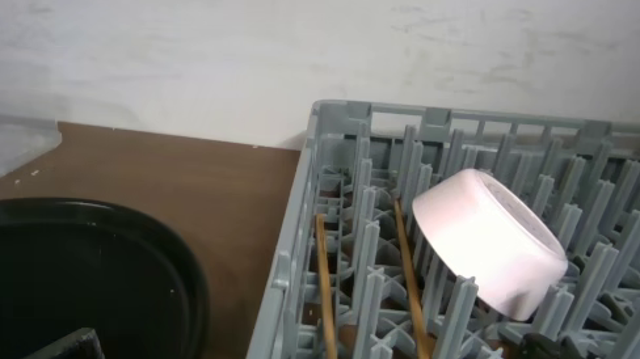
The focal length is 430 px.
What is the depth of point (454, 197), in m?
0.301
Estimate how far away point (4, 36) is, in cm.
66.4
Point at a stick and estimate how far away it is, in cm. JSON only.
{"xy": [328, 322], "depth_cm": 30.5}
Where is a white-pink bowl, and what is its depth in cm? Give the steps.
Position in the image: (495, 244)
Edge pixels: (436, 186), (544, 294)
Span in the image = √((544 - 436)² + (294 - 186)²) = 153 px
Real span ≈ 10.3 cm
Depth = focal length · real span / span in the image = 430 · 10.3 / 153 = 28.9 cm
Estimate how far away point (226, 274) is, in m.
0.394
